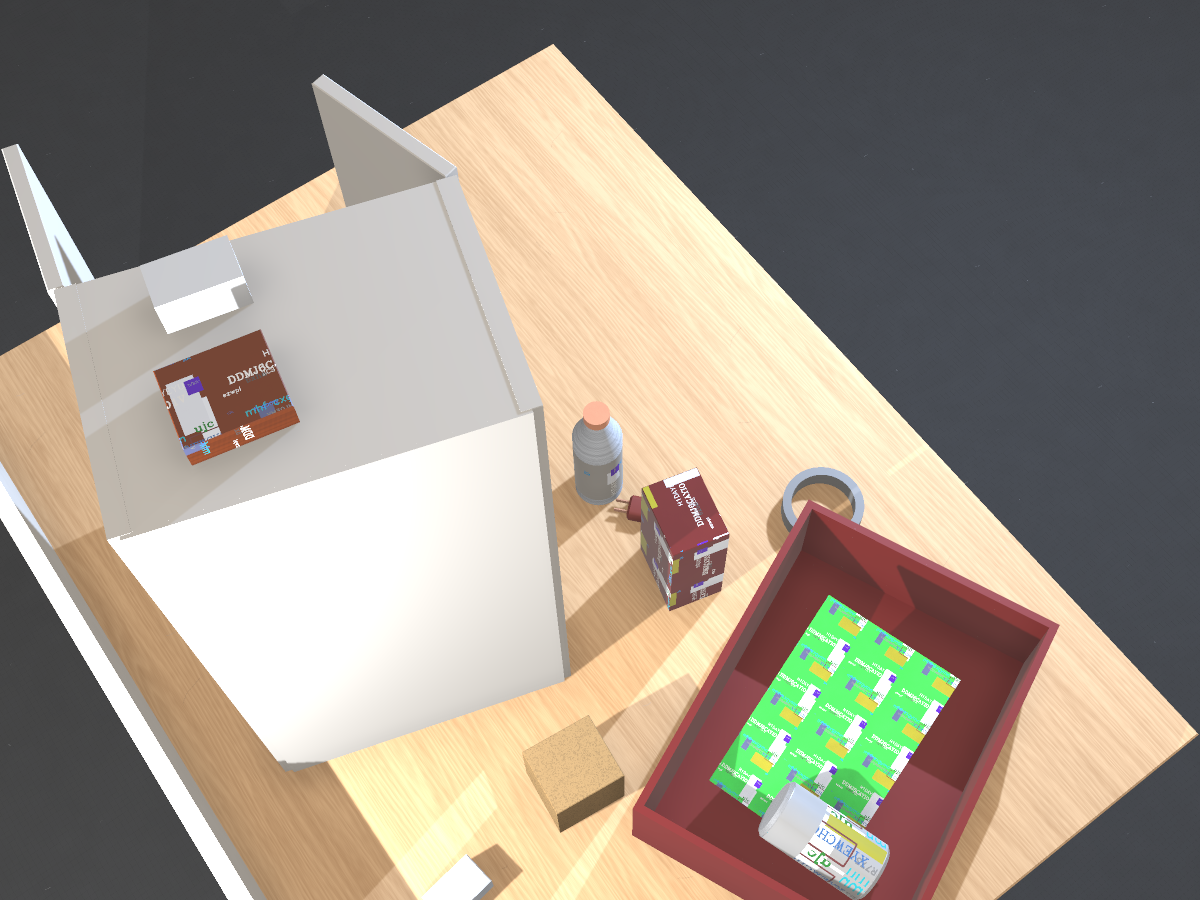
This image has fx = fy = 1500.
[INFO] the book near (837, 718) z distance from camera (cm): 159
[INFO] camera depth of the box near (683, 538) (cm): 161
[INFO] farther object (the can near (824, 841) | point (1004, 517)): point (1004, 517)
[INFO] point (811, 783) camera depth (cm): 159
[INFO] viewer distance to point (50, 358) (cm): 192
